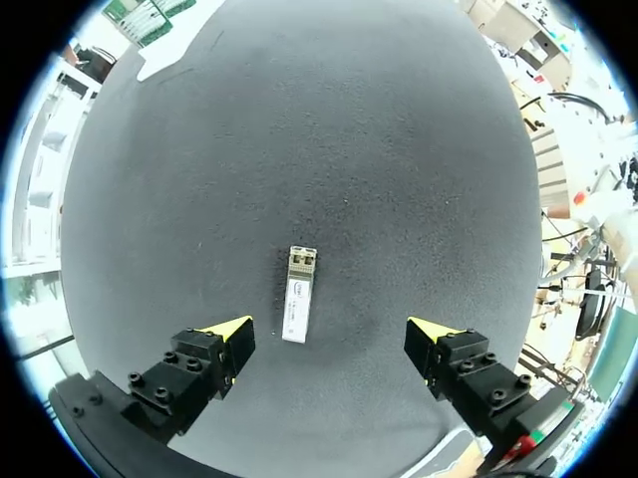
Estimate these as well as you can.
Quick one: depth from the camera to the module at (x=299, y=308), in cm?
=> ~11.3 centimetres
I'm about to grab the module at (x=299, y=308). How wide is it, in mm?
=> ~14 millimetres
